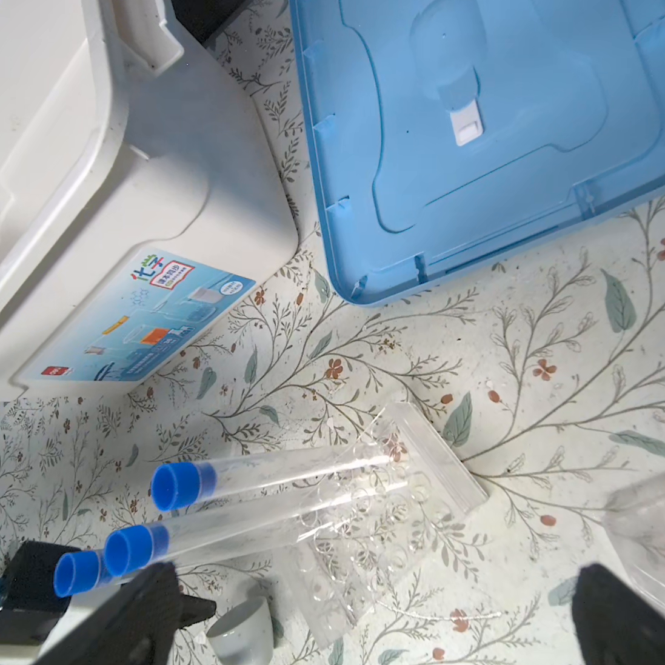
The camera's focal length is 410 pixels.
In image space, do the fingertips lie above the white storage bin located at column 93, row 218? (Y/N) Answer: N.
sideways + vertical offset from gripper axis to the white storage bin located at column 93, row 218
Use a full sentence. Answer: To center the white storage bin located at column 93, row 218 on the tool axis, the gripper moves 15.4 centimetres to the left and 4.8 centimetres up.
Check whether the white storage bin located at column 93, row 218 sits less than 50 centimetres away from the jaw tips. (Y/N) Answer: Y
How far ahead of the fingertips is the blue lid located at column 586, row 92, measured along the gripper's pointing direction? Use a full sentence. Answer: Moving straight along its axis, the tool tip reaches the level of the blue lid located at column 586, row 92 after 21.9 centimetres.
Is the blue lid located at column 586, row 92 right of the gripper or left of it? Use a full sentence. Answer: To line up with the blue lid located at column 586, row 92, the gripper must shift right.
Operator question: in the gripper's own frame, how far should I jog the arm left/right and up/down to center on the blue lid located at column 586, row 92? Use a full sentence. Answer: The alignment correction needed for the blue lid located at column 586, row 92 in the gripper's frame is 12.8 centimetres to the right and 10.9 centimetres up.
